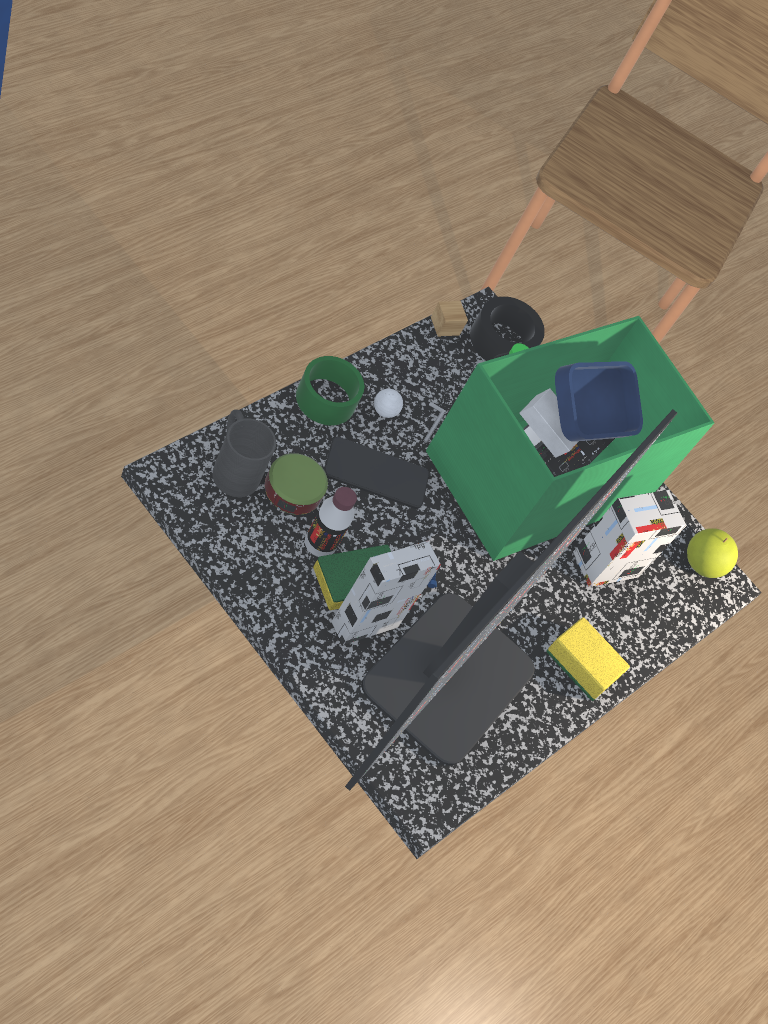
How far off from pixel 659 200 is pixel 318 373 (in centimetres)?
130.1

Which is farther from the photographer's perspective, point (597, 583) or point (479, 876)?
point (479, 876)

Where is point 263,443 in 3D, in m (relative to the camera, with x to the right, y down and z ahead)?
(-0.167, -0.095, 2.038)

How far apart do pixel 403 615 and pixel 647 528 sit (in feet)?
1.195

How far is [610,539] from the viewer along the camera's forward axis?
2.092 meters

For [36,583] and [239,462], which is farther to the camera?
[36,583]

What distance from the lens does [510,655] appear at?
204.5 centimetres

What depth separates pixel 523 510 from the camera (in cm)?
203.2

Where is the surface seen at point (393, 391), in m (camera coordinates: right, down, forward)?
(0.014, -0.179, 2.184)

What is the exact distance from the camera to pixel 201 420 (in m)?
3.087

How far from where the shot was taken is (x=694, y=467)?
344.8cm

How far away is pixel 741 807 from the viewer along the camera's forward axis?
300.0 centimetres

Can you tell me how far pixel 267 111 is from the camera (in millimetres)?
3627

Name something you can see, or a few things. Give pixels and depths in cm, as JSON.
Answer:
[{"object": "bottle", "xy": [331, 522], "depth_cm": 197.3}]

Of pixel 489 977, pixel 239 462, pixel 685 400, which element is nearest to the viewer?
pixel 239 462

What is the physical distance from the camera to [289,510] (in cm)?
205.5

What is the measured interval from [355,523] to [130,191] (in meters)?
1.562

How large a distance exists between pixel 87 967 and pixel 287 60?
7.607ft
